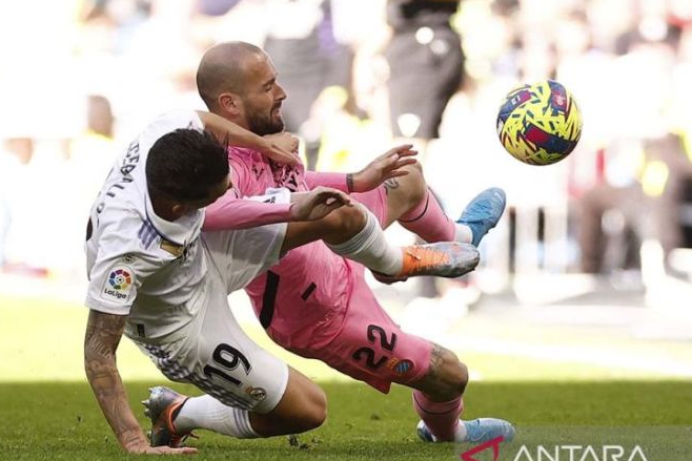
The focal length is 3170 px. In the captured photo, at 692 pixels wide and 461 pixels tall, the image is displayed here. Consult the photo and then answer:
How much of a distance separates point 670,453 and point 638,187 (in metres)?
22.3

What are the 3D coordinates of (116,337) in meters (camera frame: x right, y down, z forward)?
(-0.91, 0.43, 12.57)

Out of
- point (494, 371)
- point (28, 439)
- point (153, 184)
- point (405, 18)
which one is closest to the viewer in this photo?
point (153, 184)

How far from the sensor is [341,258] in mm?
14719

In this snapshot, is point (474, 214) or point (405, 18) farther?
point (405, 18)

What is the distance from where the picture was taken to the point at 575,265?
36881 mm

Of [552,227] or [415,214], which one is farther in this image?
[552,227]

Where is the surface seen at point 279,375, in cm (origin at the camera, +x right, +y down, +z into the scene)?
(-29, 62, 1354)

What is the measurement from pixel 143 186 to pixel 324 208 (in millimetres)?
759

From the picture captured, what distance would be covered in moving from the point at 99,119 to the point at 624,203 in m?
6.49

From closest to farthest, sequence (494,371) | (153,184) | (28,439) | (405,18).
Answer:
(153,184) < (28,439) < (494,371) < (405,18)

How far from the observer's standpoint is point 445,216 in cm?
1539

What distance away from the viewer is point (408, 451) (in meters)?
14.1

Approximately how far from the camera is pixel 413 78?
3180 centimetres

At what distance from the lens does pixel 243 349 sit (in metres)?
13.3

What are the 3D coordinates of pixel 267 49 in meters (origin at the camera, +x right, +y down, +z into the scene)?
(-0.88, -2.02, 35.44)

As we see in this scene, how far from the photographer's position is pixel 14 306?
31.6 meters

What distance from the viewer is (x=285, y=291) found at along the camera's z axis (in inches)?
562

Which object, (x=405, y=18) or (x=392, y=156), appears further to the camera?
(x=405, y=18)

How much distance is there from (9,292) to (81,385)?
1403 centimetres

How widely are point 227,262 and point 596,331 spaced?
52.5 feet

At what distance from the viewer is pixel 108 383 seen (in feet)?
41.3

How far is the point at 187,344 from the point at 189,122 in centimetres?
94
